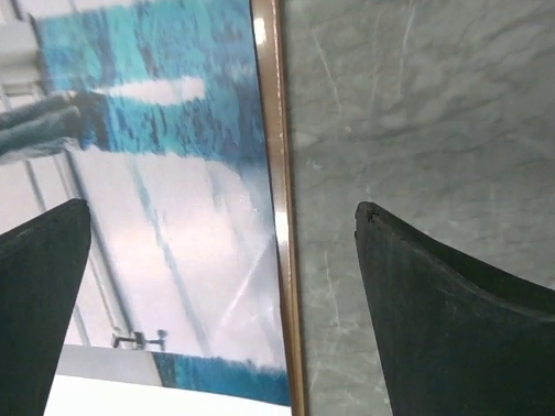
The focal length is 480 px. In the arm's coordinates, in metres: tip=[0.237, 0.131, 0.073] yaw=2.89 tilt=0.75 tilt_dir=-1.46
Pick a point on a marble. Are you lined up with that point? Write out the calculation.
Marble: at (491, 21)
Where the gripper would land if lowered straight down: (271, 170)
Error right in the picture ≈ 0.082 m
Error up in the picture ≈ 0.060 m
Picture right, in the arm's axes = (cos(yaw), sin(yaw)) = (cos(2.89), sin(2.89)) = (-0.969, 0.249)
Picture up, in the arm's axes = (-sin(yaw), cos(yaw)) = (-0.249, -0.969)
Move = error right × picture right + error up × picture up = 0.082 × (-0.969, 0.249) + 0.060 × (-0.249, -0.969) = (-0.094, -0.038) m
Goal = tip + move = (0.237, 0.131) + (-0.094, -0.038) = (0.143, 0.093) m
Distance to move = √((-0.094)² + (-0.038)²) = 0.101 m
Lined up (within 0.02 m)? 0.101 ≥ 0.02, so no
